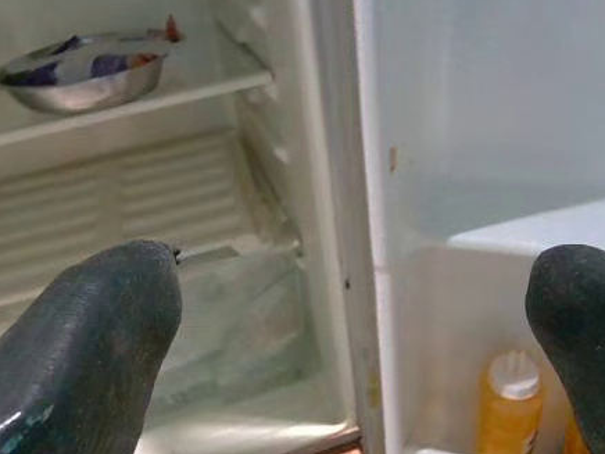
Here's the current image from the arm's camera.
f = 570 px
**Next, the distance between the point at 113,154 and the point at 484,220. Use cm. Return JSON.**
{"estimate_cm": 55.6}

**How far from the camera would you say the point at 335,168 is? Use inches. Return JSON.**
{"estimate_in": 17.1}

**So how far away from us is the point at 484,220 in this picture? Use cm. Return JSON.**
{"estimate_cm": 34.5}

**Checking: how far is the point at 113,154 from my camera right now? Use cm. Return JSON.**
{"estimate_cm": 75.6}

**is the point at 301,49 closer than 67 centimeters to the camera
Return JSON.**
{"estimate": true}

